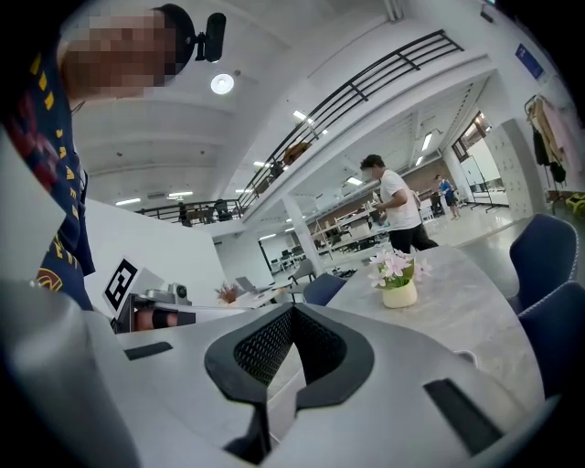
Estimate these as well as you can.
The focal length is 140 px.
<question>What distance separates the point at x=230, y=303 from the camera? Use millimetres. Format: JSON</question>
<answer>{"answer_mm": 1165}</answer>
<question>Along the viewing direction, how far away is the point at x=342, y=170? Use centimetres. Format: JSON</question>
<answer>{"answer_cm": 369.1}</answer>
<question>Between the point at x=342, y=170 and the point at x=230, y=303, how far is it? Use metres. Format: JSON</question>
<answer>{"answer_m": 4.131}</answer>
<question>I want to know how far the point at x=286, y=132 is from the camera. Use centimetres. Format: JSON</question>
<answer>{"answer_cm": 469.8}</answer>
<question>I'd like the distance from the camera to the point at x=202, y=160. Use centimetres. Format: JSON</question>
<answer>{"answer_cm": 500.8}</answer>
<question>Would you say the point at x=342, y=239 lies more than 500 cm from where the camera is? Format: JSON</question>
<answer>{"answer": false}</answer>
